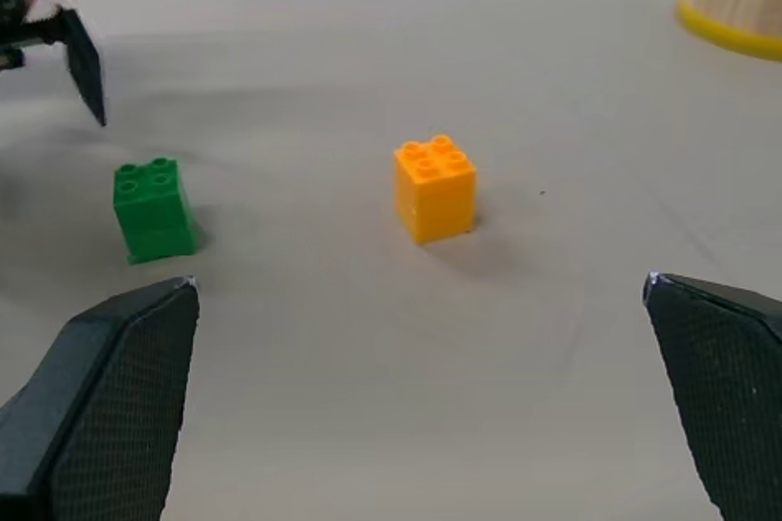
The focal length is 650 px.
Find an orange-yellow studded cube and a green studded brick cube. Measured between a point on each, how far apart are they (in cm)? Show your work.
Orange-yellow studded cube: pixel (433, 170), depth ≈ 27.5 cm
Green studded brick cube: pixel (150, 208), depth ≈ 28.0 cm
Offset in the image plane ≈ 12.2 cm
Depth offset = 28.0 - 27.5 = 0.5 cm
Distance = √(offset in the image plane² + depth offset²) = √(12.2² + 0.5²) = 12.2 cm
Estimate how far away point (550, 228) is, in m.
0.288
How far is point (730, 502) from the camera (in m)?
0.079
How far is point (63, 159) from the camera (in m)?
0.352
